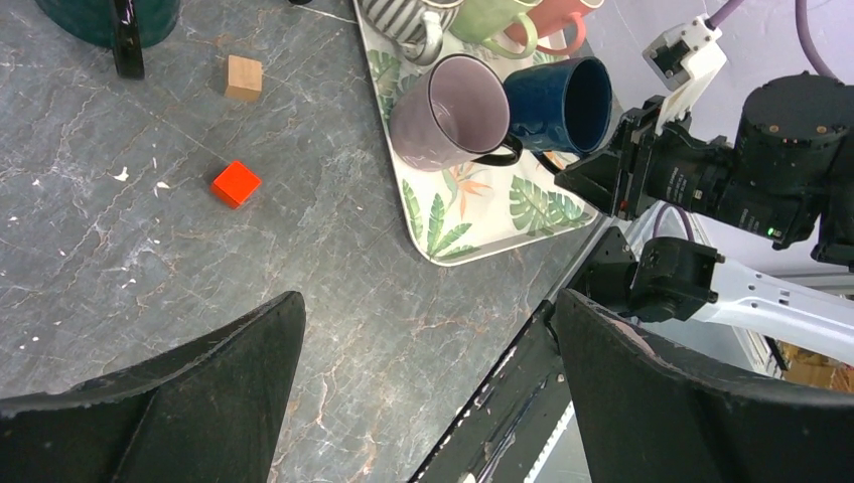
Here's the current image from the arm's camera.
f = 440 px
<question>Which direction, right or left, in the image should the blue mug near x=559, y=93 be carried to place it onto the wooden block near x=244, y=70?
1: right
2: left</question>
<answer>2</answer>
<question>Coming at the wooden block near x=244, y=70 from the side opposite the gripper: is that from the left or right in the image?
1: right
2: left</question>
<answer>2</answer>
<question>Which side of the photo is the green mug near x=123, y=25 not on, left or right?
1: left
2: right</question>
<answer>2</answer>
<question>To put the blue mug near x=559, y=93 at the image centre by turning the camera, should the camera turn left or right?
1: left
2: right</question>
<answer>2</answer>
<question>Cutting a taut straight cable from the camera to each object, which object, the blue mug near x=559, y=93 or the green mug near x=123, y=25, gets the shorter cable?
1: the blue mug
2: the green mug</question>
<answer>2</answer>
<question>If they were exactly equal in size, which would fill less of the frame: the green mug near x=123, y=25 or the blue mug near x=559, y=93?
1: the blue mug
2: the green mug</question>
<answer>1</answer>
